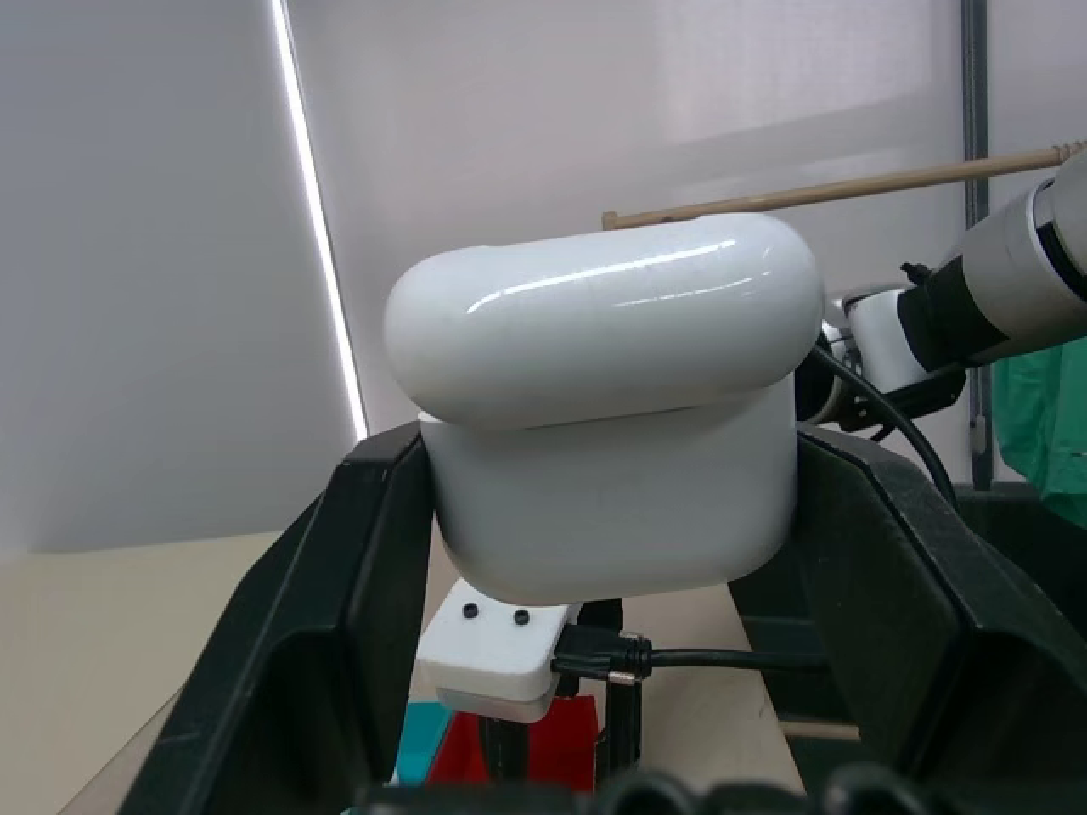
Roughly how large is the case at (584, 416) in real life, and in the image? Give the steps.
Real span ≈ 4.8 cm
Edges: (424, 437), (791, 391)
Span in pixels = √((791 - 424)² + (437 - 391)²) = 370 px
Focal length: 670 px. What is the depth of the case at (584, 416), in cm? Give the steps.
Distance = focal length × real span / span in pixels = 670 × 4.8 / 370 = 8.7 cm
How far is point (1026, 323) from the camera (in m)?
0.281
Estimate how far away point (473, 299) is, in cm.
7.5
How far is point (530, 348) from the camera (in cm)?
7.4
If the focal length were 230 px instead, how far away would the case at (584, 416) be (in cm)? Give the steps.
Distance = focal length × real span / span in pixels = 230 × 4.8 / 370 = 3.0 cm
